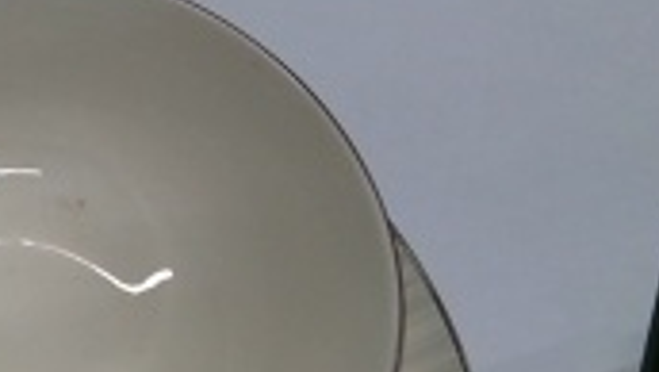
camera range to point (557,243):
11.2 inches
point (630,339) camera distance:
10.7 inches
estimated 3D distance, the bowl at (28,285) to point (116,143):
1.6 inches
front-most of point (561,28), the bowl at (28,285):
The bowl at (28,285)
camera range to point (542,212):
11.4 inches
point (484,63) or point (28,63) in front:
Point (28,63)
